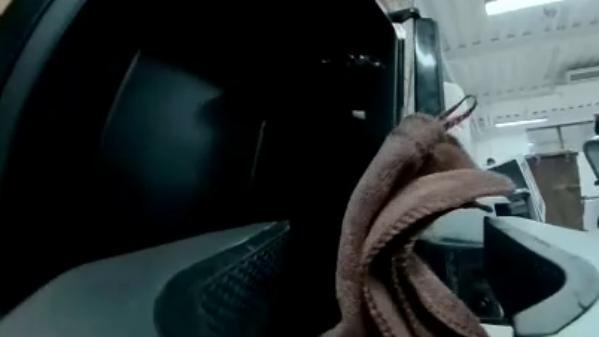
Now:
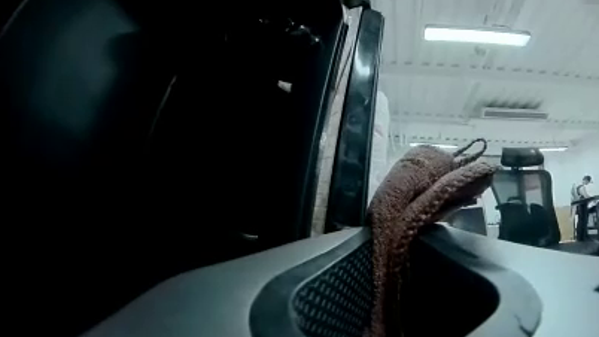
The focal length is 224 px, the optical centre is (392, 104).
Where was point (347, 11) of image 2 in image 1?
[399, 26]
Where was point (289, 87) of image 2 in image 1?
[363, 114]
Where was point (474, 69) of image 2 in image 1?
[548, 32]
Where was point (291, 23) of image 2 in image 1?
[350, 57]
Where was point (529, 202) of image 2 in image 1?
out of view
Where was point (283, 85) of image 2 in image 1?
[358, 114]
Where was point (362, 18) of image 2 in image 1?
[415, 29]
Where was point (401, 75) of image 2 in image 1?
[473, 57]
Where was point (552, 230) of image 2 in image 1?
out of view
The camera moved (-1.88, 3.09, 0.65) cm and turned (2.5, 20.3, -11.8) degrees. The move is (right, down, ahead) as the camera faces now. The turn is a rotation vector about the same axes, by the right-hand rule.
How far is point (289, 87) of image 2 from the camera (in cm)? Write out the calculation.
In image 1: (363, 114)
Lens distortion: small
Corrected for the turn = (363, 114) rotated by (-2.5, -20.3, 11.8) degrees = (272, 110)
Parallax in y = 110 - 87 = 23 px
Pixels from centre = 110 - 104 = 6 px
Depth = (focal length * move down - pixels from centre * move ahead) / parallax = (224 * 3.09 - 6 * 0.65) / 23 = (692.16 - 3.9) / 23 = 688.26 / 23 = 29.9 cm
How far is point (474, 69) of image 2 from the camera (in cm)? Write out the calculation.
In image 1: (548, 32)
Lens distortion: too large to triangulate
Depth by eye: about 330.4 cm
